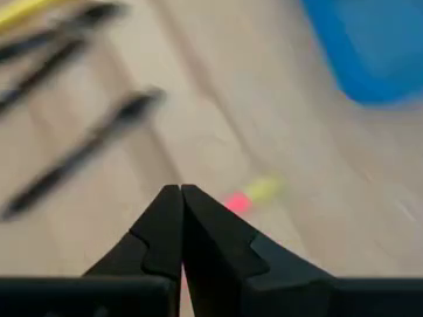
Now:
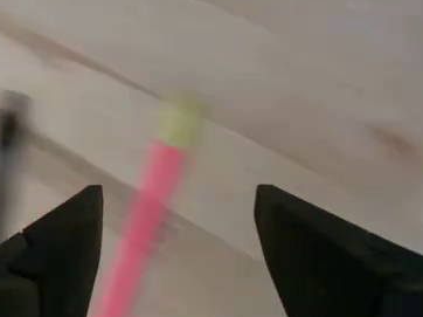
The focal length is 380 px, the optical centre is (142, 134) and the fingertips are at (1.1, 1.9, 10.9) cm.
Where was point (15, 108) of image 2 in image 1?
[149, 98]
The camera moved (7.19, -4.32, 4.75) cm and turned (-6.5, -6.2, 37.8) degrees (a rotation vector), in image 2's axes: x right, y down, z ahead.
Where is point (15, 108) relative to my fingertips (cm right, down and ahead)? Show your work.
In image 1: (149, 98)
Lens distortion: small
Corrected for the turn = (149, 98) rotated by (6.5, 6.2, -37.8) degrees = (150, 47)
Disparity in x = 150 − 15 = 135 px
Pixels from centre = 150 − 142 = 8 px
Depth = (focal length × move right − pixels from centre × move ahead) / disparity = (380 × 7.19 − 8 × 4.75) / 135 = (2732.2 − 38) / 135 = 2694.2 / 135 = 20.0 cm
Right of the camera = (x − centre x) × depth / focal length = (15 − 142) × 20.0 / 380 = -6.7 cm
Down from the camera = (y − centre y) × depth / focal length = (108 − 134) × 20.0 / 380 = -1.4 cm
Offset = (right, down, depth) − fingertips = (-6.7, -1.4, 20.0) − (1.1, 1.9, 10.9) = (-7.8, -3.3, 9.1) cm
Would the fingertips close on that exact spot? no
